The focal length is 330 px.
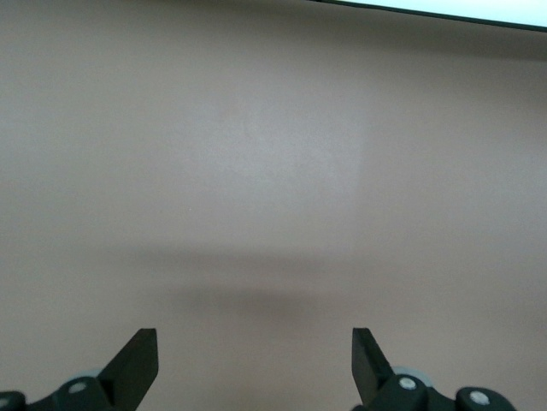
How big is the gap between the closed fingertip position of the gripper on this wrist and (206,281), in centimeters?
40.2

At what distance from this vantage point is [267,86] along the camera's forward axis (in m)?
0.541

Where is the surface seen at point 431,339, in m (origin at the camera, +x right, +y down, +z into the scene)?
(0.273, 0.229, 0.578)

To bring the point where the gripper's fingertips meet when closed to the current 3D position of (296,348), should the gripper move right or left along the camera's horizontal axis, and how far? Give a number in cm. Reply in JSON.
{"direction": "right", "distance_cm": 4.4}

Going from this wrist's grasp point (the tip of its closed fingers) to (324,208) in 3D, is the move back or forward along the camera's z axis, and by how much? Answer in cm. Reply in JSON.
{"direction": "forward", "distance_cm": 39.2}

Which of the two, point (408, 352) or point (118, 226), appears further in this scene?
point (408, 352)

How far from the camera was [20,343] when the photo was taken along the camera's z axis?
1.752ft

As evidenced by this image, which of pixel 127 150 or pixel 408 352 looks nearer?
pixel 127 150

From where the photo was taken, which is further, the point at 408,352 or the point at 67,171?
the point at 408,352

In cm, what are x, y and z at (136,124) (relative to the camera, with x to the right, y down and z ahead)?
(-22.5, -13.6, 53.1)

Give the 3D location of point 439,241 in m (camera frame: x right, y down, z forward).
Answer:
(0.284, 0.055, 0.572)

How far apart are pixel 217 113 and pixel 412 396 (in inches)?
19.95

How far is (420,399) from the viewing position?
0.097 meters

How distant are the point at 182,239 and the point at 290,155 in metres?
0.224

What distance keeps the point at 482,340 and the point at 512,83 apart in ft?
1.485

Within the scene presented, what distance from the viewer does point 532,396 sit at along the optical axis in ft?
1.953

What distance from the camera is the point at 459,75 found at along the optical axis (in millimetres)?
561

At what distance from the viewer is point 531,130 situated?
0.574 metres

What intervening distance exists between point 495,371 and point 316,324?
0.339 m

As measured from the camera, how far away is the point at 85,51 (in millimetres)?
521

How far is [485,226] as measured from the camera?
1.890ft

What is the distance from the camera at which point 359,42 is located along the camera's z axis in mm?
547

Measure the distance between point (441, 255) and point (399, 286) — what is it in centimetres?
9.1

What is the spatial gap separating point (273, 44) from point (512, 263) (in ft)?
1.836

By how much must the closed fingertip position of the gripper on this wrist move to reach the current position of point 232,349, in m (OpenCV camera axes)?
(-0.062, 0.174, 0.392)
